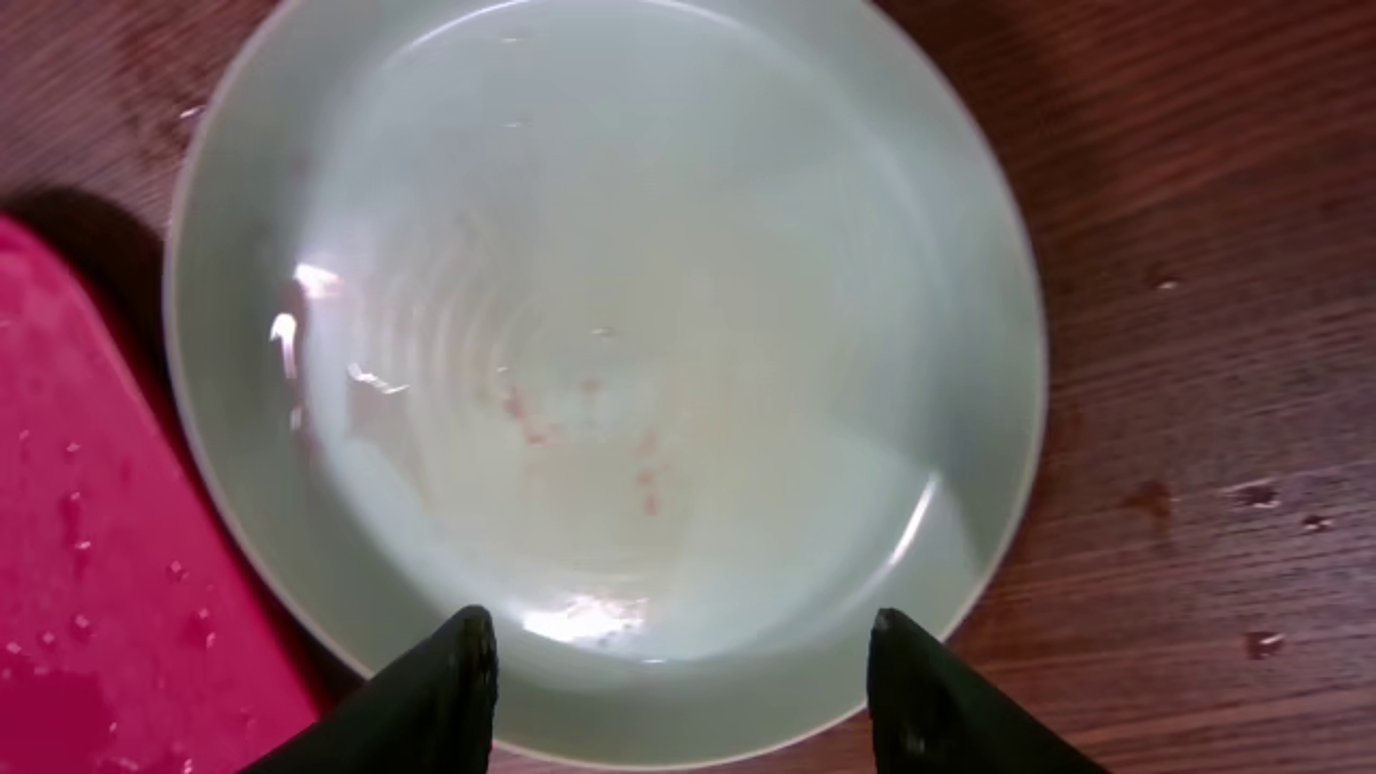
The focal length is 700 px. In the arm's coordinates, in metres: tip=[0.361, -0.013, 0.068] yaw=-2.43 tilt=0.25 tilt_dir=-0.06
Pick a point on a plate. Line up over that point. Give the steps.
Plate: at (609, 342)
Spot straight below the gripper: (739, 455)
Error right in the image ≈ -0.030 m
Error up in the image ≈ 0.026 m
Image right, in the arm's axes = (cos(yaw), sin(yaw)) = (cos(-2.43), sin(-2.43)) = (-0.757, -0.653)
Image up, in the arm's axes = (-sin(yaw), cos(yaw)) = (0.653, -0.757)
Move = error right * image right + error up * image up = -0.030 * (-0.757, -0.653) + 0.026 * (0.653, -0.757) = (0.040, 0.000) m
New position = tip + move = (0.361, -0.013) + (0.040, 0.000) = (0.401, -0.013) m
Length of the move = sqrt(0.040^2 + 0.000^2) = 0.040 m
Lined up already (within 0.02 m)? 0.040 >= 0.02, so no
